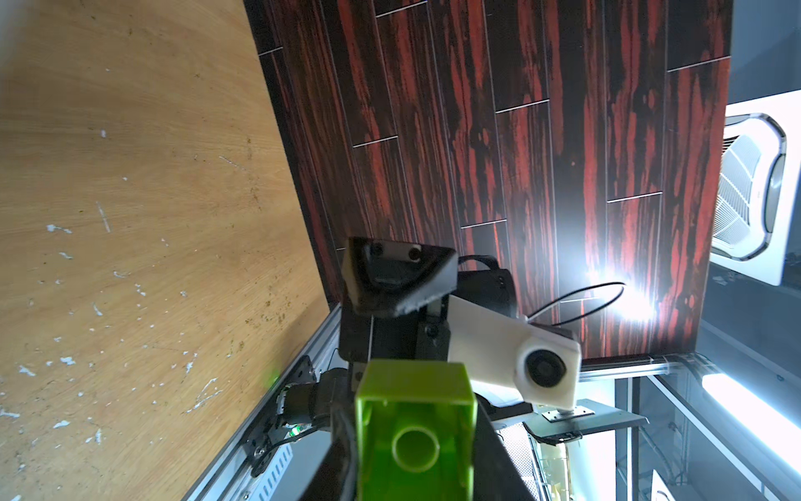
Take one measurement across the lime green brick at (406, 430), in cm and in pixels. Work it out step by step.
Physical size ~ 3.2 cm
Edge pixels: (356, 430), (474, 430)
Size in the image = 474 - 356 = 118 px
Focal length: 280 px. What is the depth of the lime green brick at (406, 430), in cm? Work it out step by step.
Depth = focal length * physical size / size in the image = 280 * 3.2 / 118 = 7.6 cm
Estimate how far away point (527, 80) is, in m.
0.59
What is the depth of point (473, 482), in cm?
7.2
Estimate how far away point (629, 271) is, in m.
0.68
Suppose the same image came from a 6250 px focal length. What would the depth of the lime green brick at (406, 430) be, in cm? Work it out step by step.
Depth = focal length * physical size / size in the image = 6250 * 3.2 / 118 = 169.5 cm
